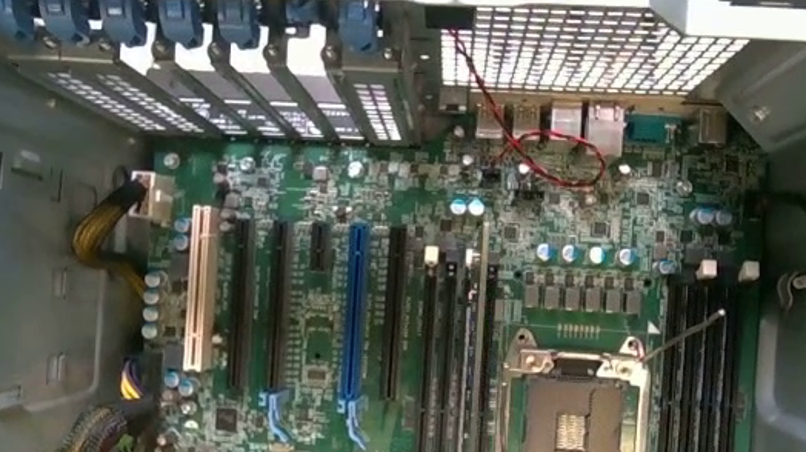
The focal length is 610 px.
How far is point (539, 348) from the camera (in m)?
0.314
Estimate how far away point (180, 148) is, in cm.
32.7
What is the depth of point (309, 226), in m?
0.324
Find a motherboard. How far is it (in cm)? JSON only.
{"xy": [389, 332], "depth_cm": 31.4}
